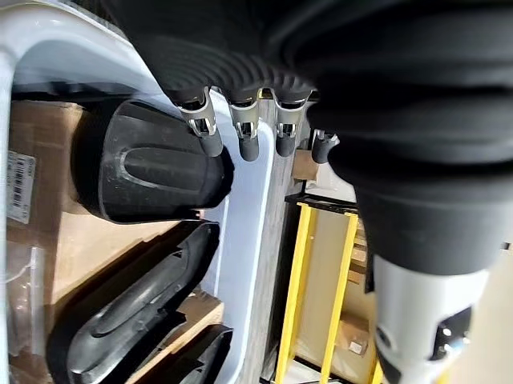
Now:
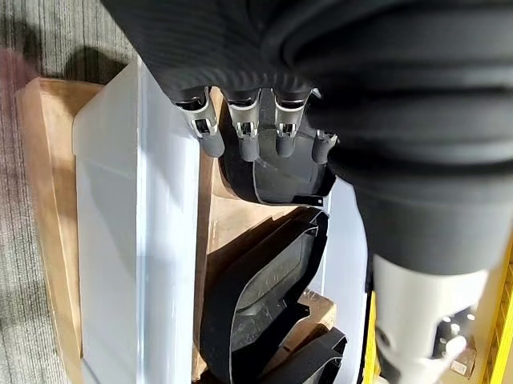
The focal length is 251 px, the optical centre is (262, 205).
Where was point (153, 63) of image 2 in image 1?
on the gripper
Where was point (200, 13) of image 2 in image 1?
on the gripper
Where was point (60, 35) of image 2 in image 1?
out of view
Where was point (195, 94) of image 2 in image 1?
on the gripper
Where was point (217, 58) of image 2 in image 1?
on the gripper
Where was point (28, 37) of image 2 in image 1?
out of view
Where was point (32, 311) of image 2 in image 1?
out of view
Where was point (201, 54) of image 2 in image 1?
on the gripper
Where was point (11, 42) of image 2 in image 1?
out of view
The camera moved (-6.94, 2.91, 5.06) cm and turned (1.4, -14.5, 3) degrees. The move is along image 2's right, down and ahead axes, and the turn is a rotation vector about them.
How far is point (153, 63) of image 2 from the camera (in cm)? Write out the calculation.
Match in image 1: it moves with the camera, so can't triangulate
Estimated depth ~ 8.1 cm
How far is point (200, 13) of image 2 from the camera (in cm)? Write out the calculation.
Match in image 1: it moves with the camera, so can't triangulate
Estimated depth ~ 6.0 cm
